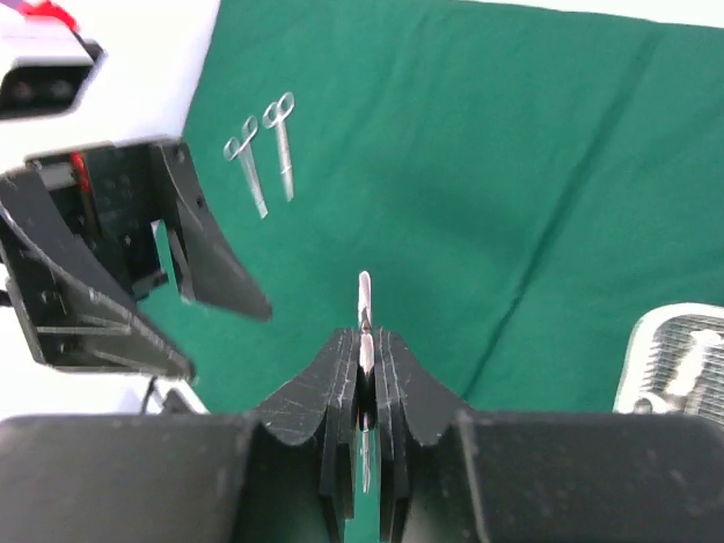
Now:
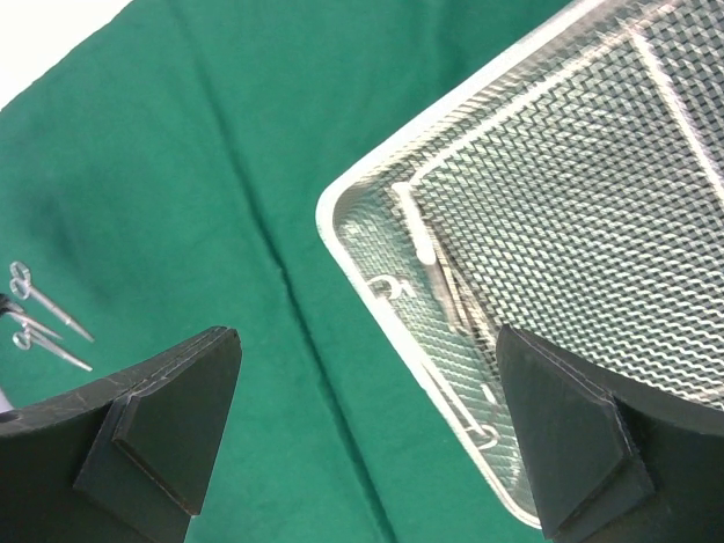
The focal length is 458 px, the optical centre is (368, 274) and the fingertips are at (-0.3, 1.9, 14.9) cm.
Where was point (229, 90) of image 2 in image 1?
[626, 138]
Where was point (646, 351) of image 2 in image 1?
out of view
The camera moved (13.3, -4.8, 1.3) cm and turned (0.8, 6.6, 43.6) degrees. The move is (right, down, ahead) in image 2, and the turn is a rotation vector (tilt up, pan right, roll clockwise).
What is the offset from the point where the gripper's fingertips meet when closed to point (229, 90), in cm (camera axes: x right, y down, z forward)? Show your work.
Same point in image 1: (626, 138)
Lens distortion: small
With the camera's turn undone = (626, 138) rotated by (-0.8, -6.6, -43.6) degrees = (412, 34)
Disparity in x = 412 - 229 = 183 px
Pixels from centre = 412 - 368 = 44 px
Depth = (focal length * move right - pixels from centre * move ahead) / disparity = (458 * 13.3 - 44 * 1.3) / 183 = (6091.4 - 57.2) / 183 = 6034.2 / 183 = 33.0 cm
Right of the camera = (x - centre x) * depth / focal length = (229 - 368) * 33.0 / 458 = -10.0 cm
Down from the camera = (y - centre y) * depth / focal length = (90 - 274) * 33.0 / 458 = -13.3 cm
Offset = (right, down, depth) - fingertips = (-10.0, -13.3, 33.0) - (-0.3, 1.9, 14.9) = (-9.7, -15.2, 18.1) cm
Between the fingers? no
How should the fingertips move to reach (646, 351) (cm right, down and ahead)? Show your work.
Same point in image 1: out of view, so can't triangulate
Depth: about 27.9 cm
Right of the camera: about 17.2 cm
Down from the camera: about 4.8 cm
Offset = (right, down, depth) - fingertips = (17.2, 4.8, 27.9) - (-0.3, 1.9, 14.9) = (17.5, 2.9, 13.0) cm
Between the fingers? no
